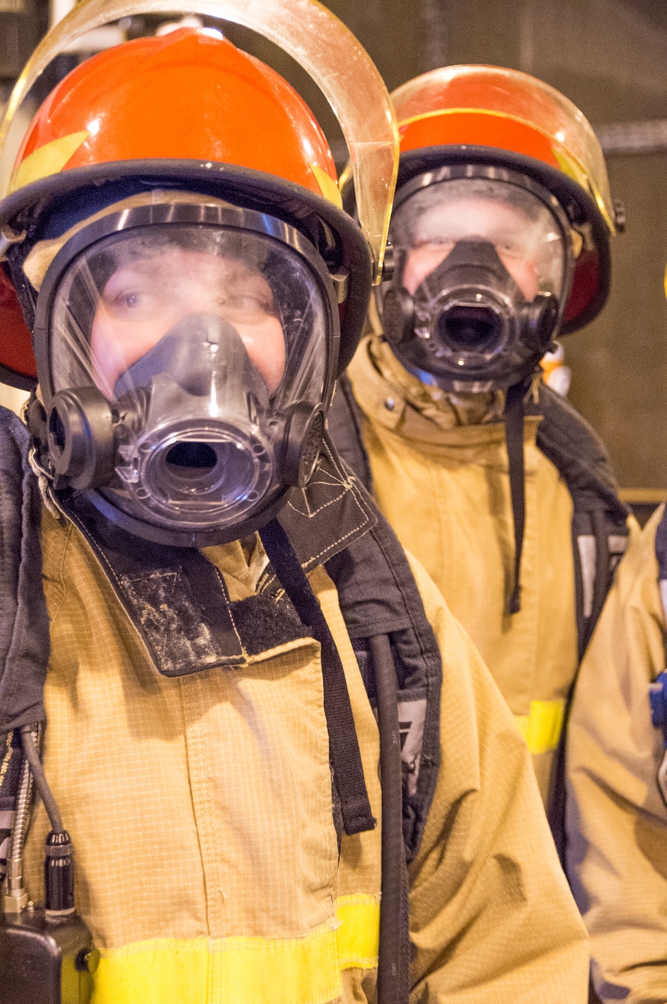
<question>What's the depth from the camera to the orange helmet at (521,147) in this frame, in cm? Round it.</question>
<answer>Roughly 143 cm.</answer>
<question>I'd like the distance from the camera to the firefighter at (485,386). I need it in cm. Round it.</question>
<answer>Roughly 142 cm from the viewpoint.</answer>
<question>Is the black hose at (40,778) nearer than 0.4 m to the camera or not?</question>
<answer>No</answer>
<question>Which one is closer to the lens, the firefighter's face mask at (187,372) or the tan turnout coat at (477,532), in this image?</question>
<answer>The firefighter's face mask.</answer>
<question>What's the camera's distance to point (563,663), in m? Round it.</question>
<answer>1.42 m or so.</answer>
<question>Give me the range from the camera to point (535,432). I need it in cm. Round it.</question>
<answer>Somewhere near 148 cm.</answer>
